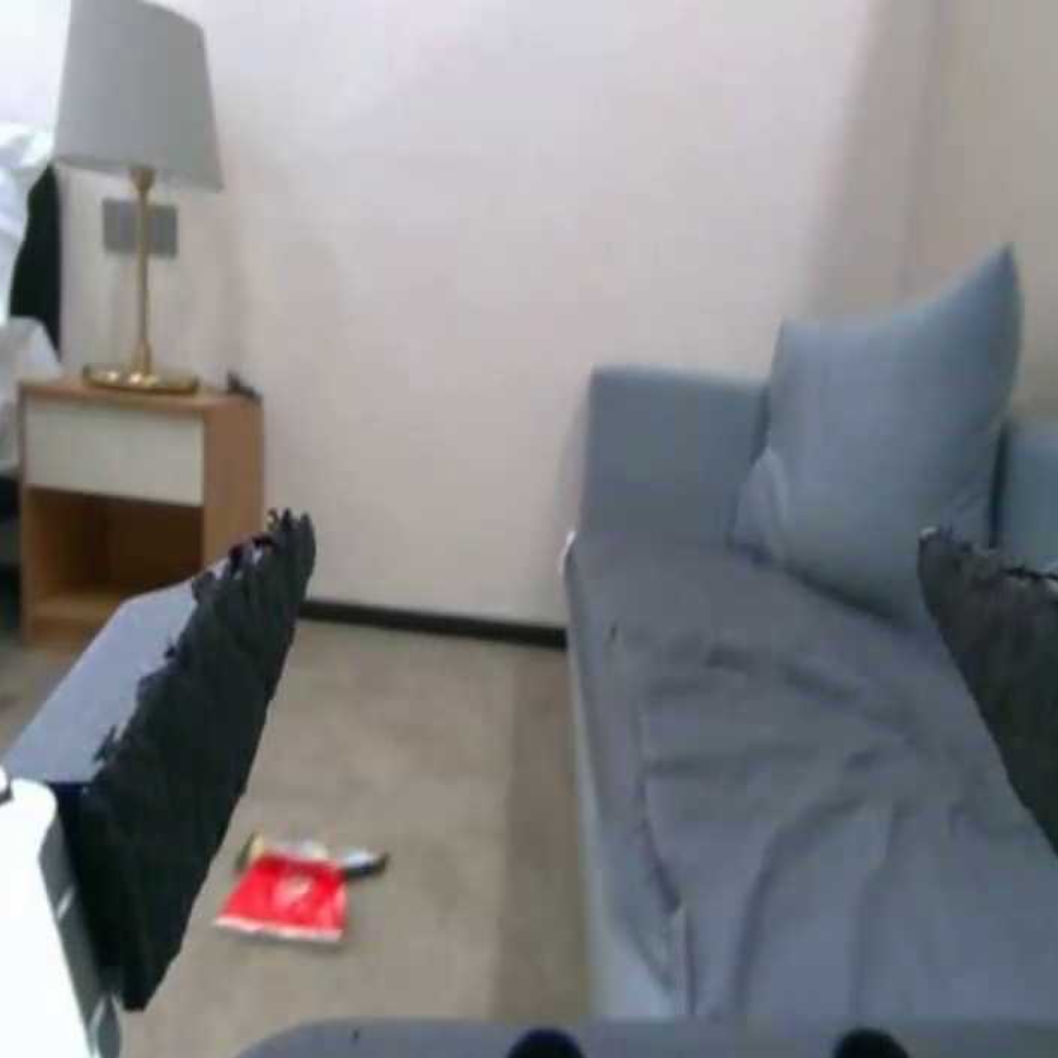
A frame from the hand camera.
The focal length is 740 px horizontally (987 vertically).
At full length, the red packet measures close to 15.2 cm.
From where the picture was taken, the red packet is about 97.8 cm away.
